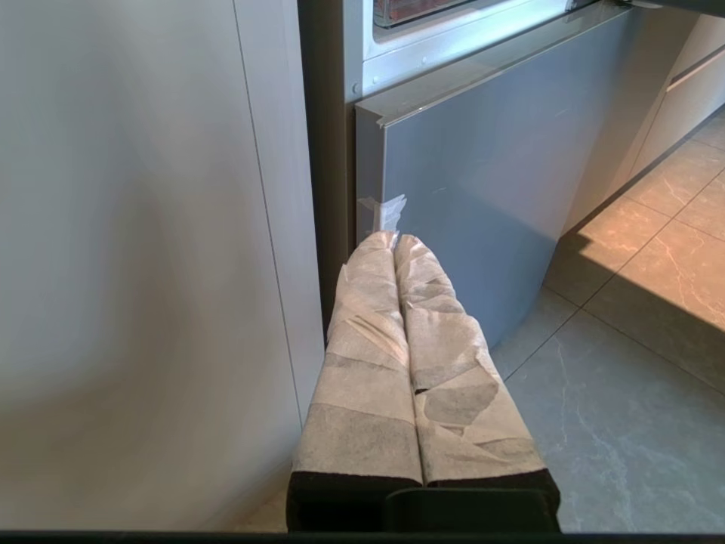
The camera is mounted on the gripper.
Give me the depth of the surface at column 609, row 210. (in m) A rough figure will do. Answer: about 1.68 m
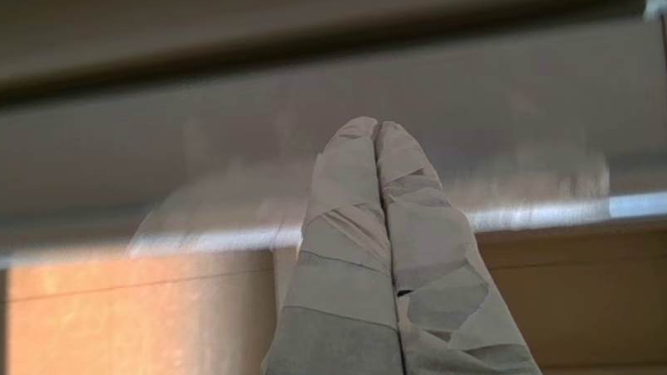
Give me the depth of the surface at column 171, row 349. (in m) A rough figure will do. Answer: about 1.88 m
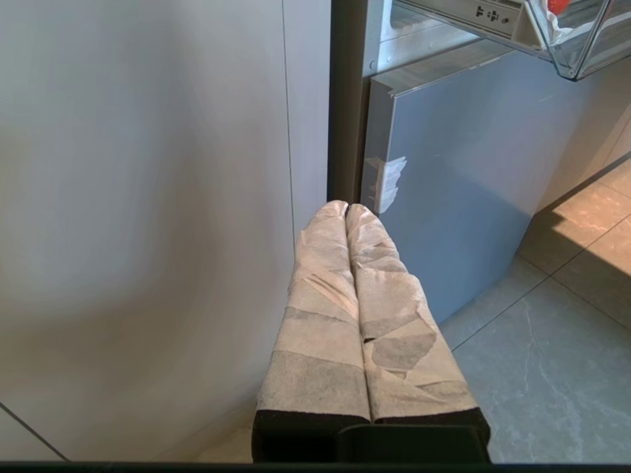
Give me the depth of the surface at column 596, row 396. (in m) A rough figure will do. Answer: about 1.09 m
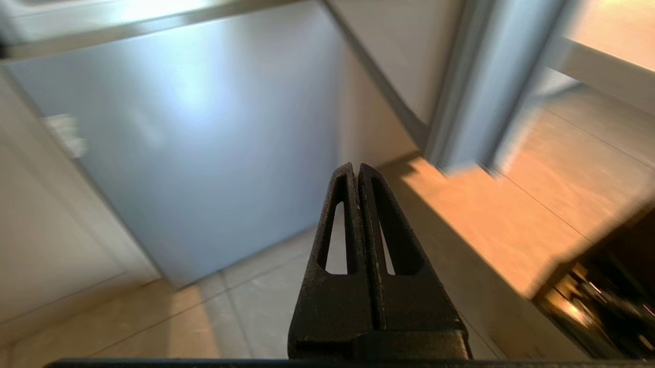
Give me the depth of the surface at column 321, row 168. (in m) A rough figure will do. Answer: about 1.03 m
